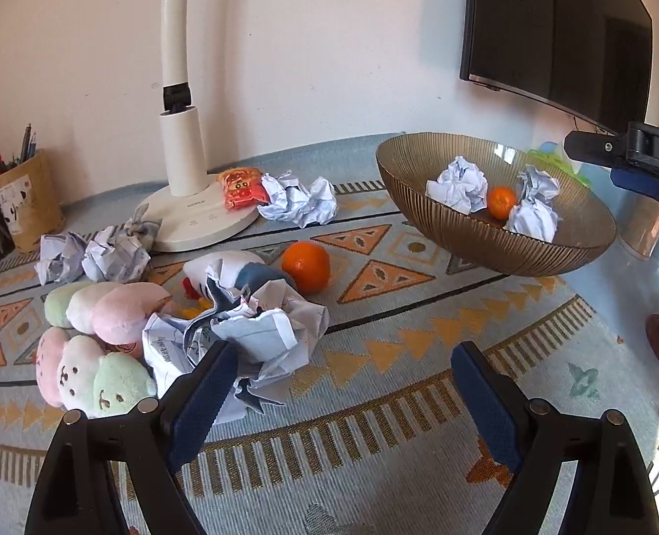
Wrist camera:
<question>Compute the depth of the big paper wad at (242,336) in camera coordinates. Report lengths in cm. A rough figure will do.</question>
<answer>I'd say 12 cm.</answer>
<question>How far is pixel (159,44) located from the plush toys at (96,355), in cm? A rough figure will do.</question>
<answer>roughly 36 cm</answer>
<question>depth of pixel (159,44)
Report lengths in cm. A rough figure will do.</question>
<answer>It's about 25 cm away.</answer>
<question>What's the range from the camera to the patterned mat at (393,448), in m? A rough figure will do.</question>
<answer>I'd estimate 0.14 m.</answer>
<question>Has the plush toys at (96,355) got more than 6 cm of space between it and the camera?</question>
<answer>yes</answer>
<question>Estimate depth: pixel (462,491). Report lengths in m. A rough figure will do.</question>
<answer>It's 0.11 m away.</answer>
